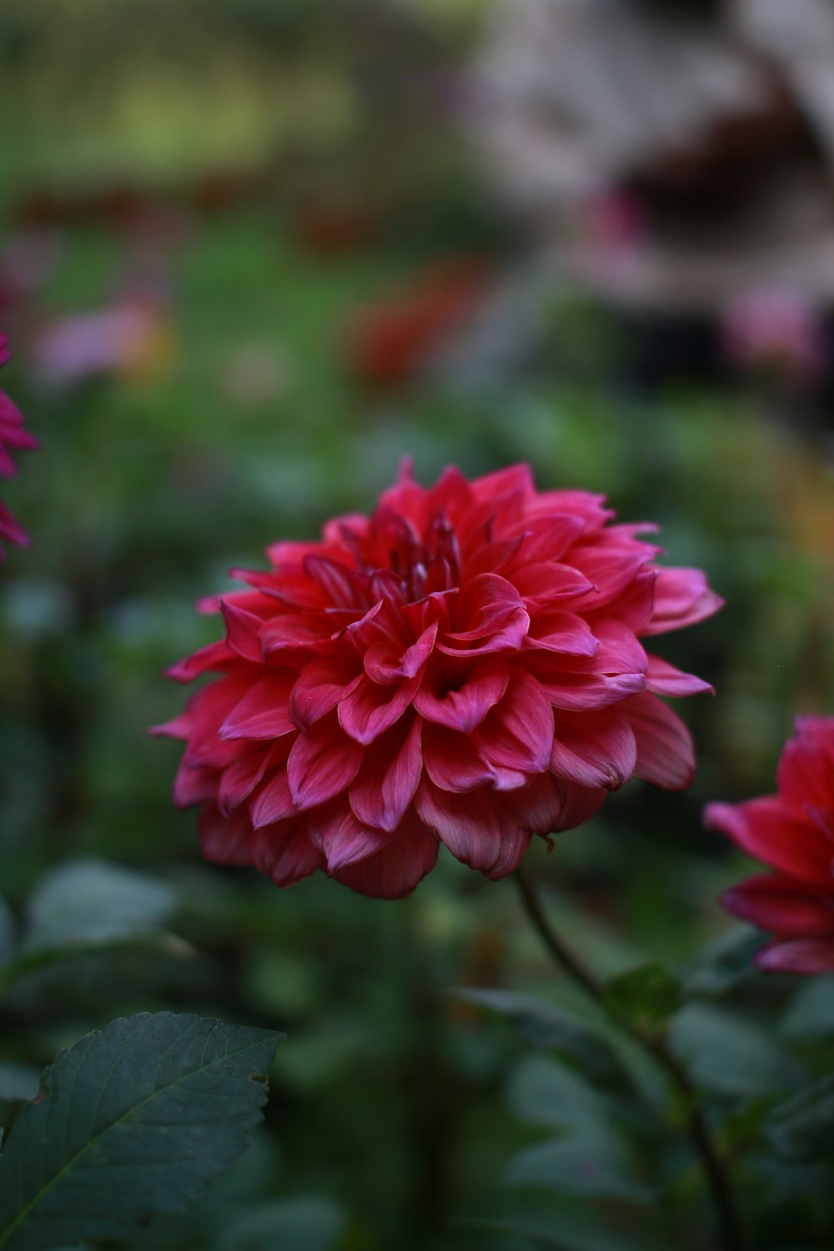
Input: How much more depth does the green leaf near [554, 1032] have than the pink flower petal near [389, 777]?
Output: 5.1 centimeters
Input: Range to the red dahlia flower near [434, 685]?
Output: 30.7 centimeters
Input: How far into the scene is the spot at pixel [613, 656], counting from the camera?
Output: 29.2 centimeters
